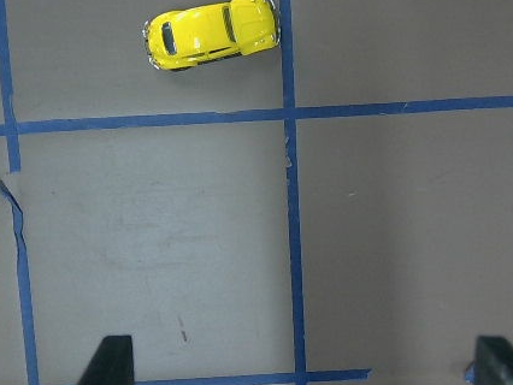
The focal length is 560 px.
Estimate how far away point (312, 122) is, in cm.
48.9
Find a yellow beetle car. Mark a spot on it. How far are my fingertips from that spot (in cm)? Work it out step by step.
Where the fingertips would meet: at (299, 348), depth ≈ 16.0 cm
Yellow beetle car: at (184, 39), depth ≈ 44.8 cm
Forward = object depth − fingertip depth = 44.8 − 16.0 = 28.8 cm
Right of the fingertips ≈ -7.1 cm
Down from the fingertips ≈ -14.5 cm
Total distance = √(forward² + right² + down²) = √(28.8² + (-7.1)² + (-14.5)²) = 33.0 cm
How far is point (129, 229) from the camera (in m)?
0.495
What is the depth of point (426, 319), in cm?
50.6
